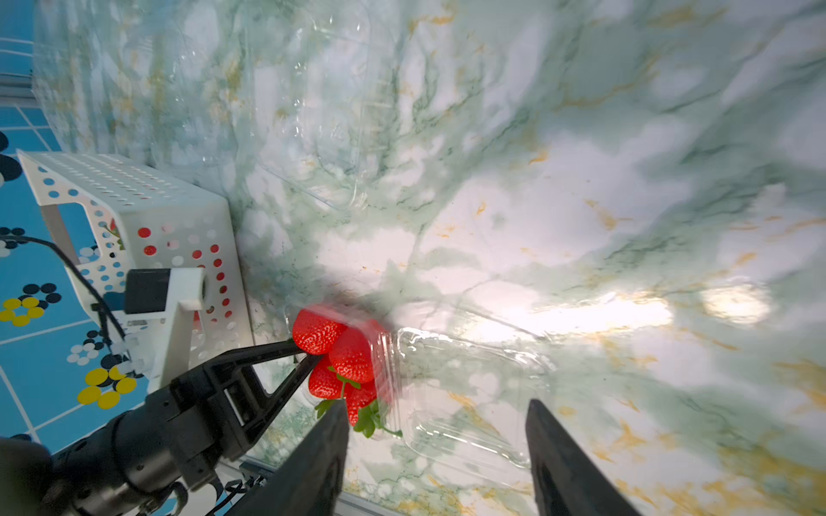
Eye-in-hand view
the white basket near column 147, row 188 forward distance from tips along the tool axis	194 mm
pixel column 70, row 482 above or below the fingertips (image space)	below
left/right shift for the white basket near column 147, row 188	257 mm to the left
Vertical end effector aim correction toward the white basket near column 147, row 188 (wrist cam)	up
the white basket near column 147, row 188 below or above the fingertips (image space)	above
